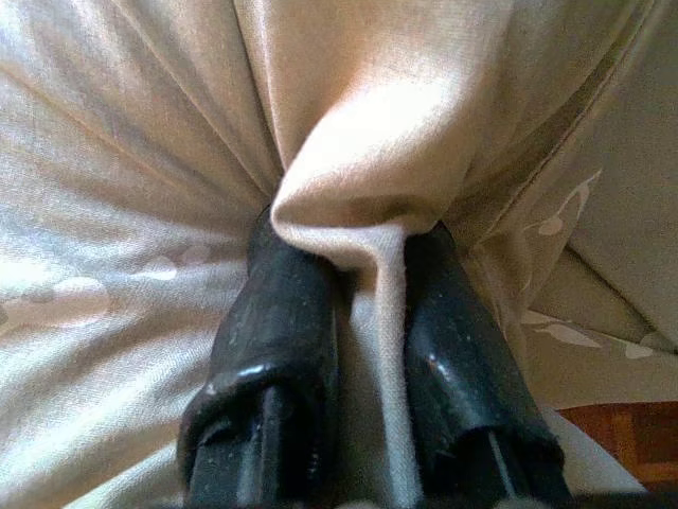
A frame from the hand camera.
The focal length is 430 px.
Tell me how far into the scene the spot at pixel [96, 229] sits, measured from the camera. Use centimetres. 8.2 cm
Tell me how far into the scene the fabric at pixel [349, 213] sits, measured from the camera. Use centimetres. 6.1 cm
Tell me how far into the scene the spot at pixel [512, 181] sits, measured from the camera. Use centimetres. 8.7 cm
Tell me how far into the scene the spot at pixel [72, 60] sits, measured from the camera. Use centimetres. 7.3 cm
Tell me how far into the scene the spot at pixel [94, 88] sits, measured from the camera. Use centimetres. 7.5 cm
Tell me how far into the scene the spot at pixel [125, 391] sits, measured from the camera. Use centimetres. 7.7 cm
